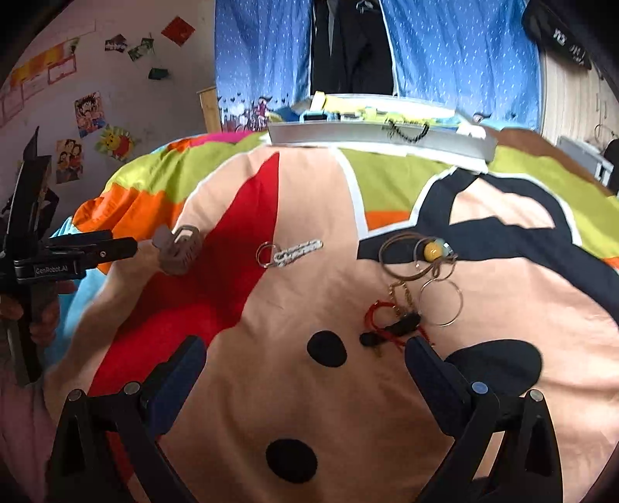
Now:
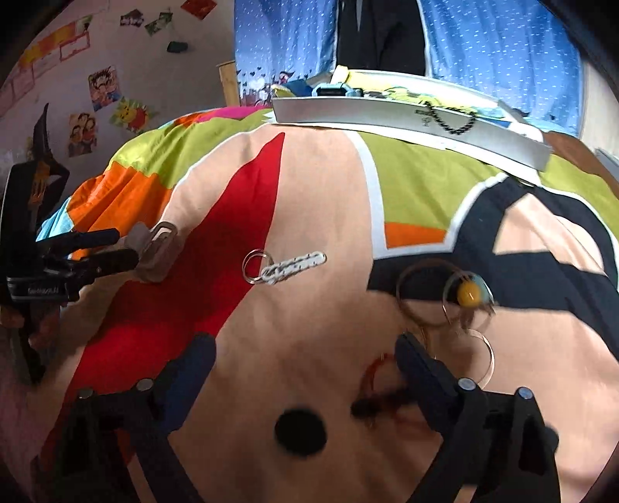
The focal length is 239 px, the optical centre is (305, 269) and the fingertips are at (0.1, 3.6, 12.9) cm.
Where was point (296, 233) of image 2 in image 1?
[297, 227]
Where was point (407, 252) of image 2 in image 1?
[383, 231]
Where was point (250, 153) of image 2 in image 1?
[251, 169]
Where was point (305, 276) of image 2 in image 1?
[308, 257]
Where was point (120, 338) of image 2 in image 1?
[154, 320]
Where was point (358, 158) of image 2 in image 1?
[340, 168]
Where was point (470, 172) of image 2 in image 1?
[426, 169]
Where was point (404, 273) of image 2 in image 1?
[383, 246]
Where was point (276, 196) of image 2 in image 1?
[278, 202]
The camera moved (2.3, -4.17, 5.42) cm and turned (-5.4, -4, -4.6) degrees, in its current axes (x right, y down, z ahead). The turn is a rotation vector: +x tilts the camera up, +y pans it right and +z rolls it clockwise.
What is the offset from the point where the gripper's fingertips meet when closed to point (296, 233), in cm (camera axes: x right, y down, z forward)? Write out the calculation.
Match in image 1: (297, 227)
Lens distortion: small
Without the rotation = (297, 227) rotated by (5.4, 4, 4.6) degrees = (318, 203)
Parallax in y = 203 - 233 = -30 px
Pixels from centre = 203 - 269 = -66 px
Depth = (focal length × move down - pixels from centre × move ahead) / parallax = (239 × (-4.17) - (-66) × 5.42) / (-30) = (-996.63 - (-357.72)) / (-30) = -638.91 / (-30) = 21.3 cm
Right of the camera = (x - centre x) × depth / focal length = (296 - 305) × 21.3 / 239 = -0.8 cm
Down from the camera = (y - centre y) × depth / focal length = (233 - 269) × 21.3 / 239 = -3.2 cm
Offset = (right, down, depth) - fingertips = (-0.8, -3.2, 21.3) - (0.1, 3.6, 12.9) = (-0.9, -6.8, 8.4) cm
Would closing now pinch that exact spot? no
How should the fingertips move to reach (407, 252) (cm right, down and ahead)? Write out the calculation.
Match in image 1: (383, 231)
Lens distortion: small
Without the rotation = (383, 231) rotated by (5.4, 4, 4.6) degrees = (407, 214)
Parallax in y = 214 - 252 = -38 px
Pixels from centre = 214 - 269 = -55 px
Depth = (focal length × move down - pixels from centre × move ahead) / parallax = (239 × (-4.17) - (-55) × 5.42) / (-38) = (-996.63 - (-298.1)) / (-38) = -698.53 / (-38) = 18.4 cm
Right of the camera ≈ 8.4 cm
Down from the camera ≈ -1.4 cm
Offset = (right, down, depth) - fingertips = (8.4, -1.4, 18.4) - (0.1, 3.6, 12.9) = (8.3, -5.0, 5.5) cm
Would closing now pinch that exact spot? no
